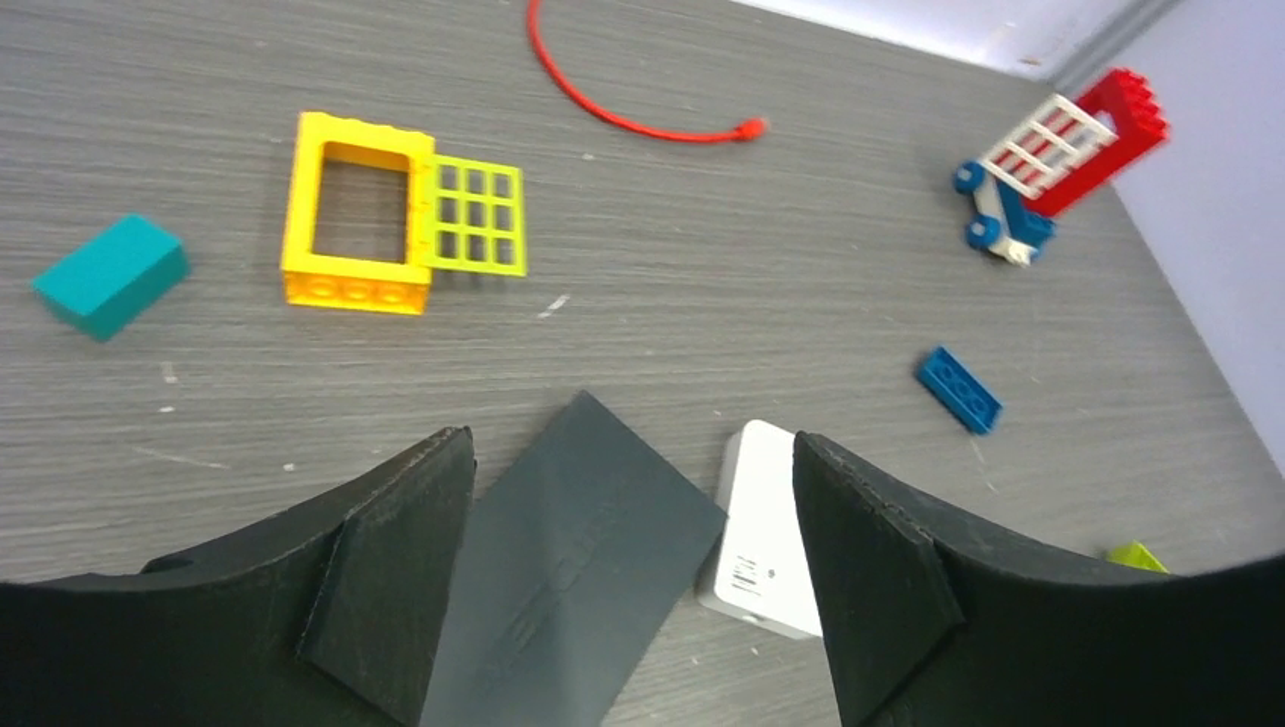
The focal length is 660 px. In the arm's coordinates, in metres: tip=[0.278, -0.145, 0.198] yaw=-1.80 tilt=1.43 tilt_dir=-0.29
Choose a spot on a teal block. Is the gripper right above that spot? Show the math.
Teal block: pixel (126, 265)
Where the gripper would land: (492, 588)
Error right in the picture ~ -0.171 m
Error up in the picture ~ 0.116 m
Picture right, in the arm's axes = (cos(yaw), sin(yaw)) = (cos(-1.80), sin(-1.80)) = (-0.227, -0.974)
Picture up, in the arm's axes = (-sin(yaw), cos(yaw)) = (0.974, -0.227)
Move = error right * picture right + error up * picture up = -0.171 * (-0.227, -0.974) + 0.116 * (0.974, -0.227) = (0.152, 0.140) m
Target = tip + move = (0.278, -0.145) + (0.152, 0.140) = (0.430, -0.005) m
Length of the move = sqrt(0.152**2 + 0.140**2) = 0.207 m
Lined up (within 0.02 m)? 0.207 >= 0.02, so no
